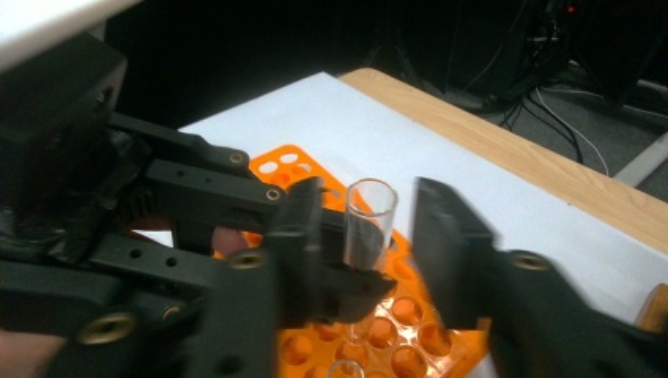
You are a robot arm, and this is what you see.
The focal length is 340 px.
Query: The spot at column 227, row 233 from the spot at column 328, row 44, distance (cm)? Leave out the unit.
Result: 135.1
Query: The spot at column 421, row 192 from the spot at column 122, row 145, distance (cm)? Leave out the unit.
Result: 10.3
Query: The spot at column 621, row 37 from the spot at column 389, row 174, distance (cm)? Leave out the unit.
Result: 156.0
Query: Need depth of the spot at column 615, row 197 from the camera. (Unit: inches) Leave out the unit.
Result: 14.0
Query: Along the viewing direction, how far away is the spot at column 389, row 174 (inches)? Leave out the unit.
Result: 14.6
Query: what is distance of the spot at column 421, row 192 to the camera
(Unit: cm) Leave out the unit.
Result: 9.5
